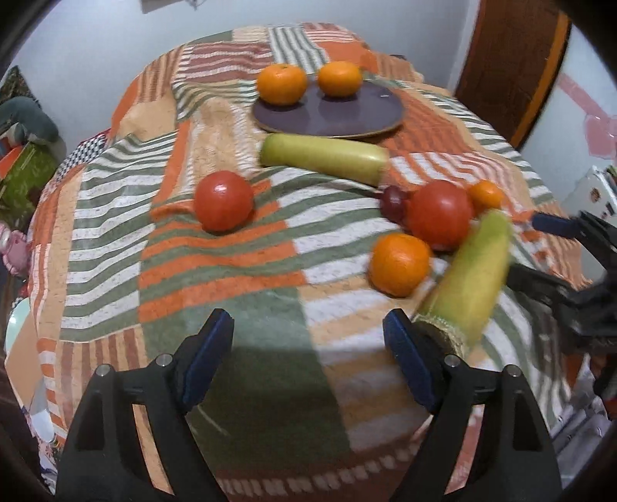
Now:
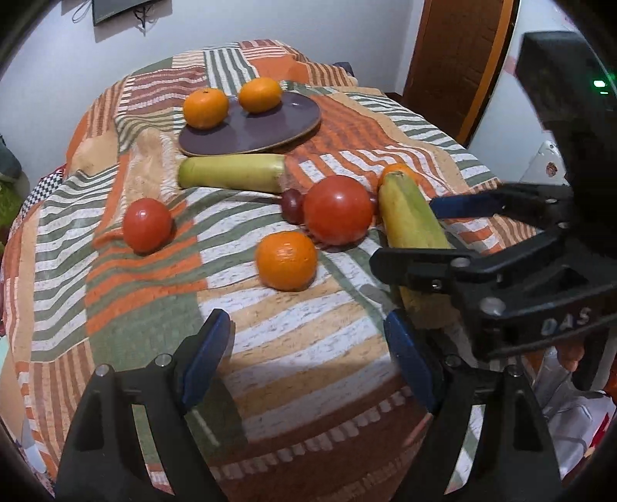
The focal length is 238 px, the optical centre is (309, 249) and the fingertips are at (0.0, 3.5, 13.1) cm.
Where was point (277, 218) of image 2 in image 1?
[375, 213]
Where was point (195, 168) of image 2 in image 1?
[285, 146]
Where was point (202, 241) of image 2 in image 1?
[294, 228]
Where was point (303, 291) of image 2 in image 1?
[412, 298]
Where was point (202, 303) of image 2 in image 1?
[305, 301]
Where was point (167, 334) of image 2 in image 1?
[261, 334]
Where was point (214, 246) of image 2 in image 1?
[310, 235]
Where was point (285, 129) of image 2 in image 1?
[373, 120]
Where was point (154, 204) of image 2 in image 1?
[235, 179]
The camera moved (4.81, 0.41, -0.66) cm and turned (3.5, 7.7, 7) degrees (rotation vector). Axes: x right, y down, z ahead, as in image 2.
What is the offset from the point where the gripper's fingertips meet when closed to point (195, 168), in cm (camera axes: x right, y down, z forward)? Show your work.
In image 1: (285, 146)
Lens distortion: too large to triangulate
Estimated depth ≈ 19.0 cm
Right of the camera ≈ -10.4 cm
Down from the camera ≈ -7.3 cm
Offset = (right, down, depth) − fingertips = (-10.4, -7.3, 19.0) − (0.0, 3.5, 13.1) = (-10.4, -10.8, 5.9) cm
Between the fingers? no
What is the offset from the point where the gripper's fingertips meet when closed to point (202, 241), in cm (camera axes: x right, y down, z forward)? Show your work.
In image 1: (294, 228)
Lens distortion: too large to triangulate
Estimated depth ≈ 16.9 cm
Right of the camera ≈ -8.2 cm
Down from the camera ≈ -0.6 cm
Offset = (right, down, depth) − fingertips = (-8.2, -0.6, 16.9) − (0.0, 3.5, 13.1) = (-8.2, -4.1, 3.8) cm
Between the fingers? no
